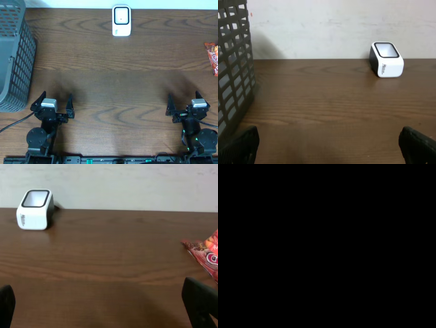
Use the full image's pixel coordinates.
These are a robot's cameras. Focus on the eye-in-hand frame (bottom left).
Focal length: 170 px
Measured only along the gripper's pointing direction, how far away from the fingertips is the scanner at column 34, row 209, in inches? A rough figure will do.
15 in in the pointing direction.
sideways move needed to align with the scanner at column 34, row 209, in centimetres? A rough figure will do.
About 16 cm to the left, I think.
